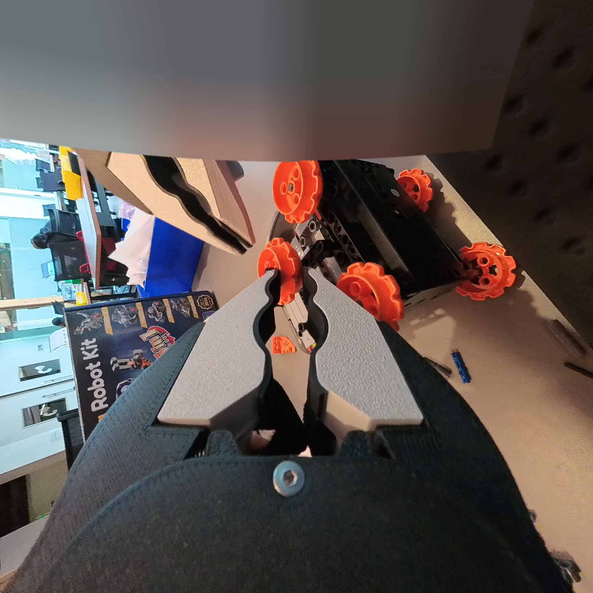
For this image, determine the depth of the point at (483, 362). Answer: 19.7 centimetres
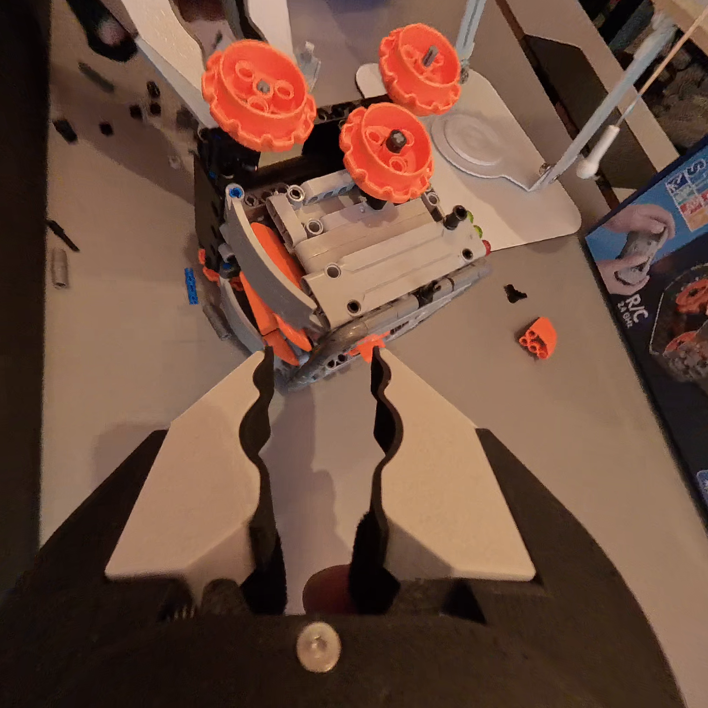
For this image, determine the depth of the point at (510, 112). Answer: 44.8 centimetres
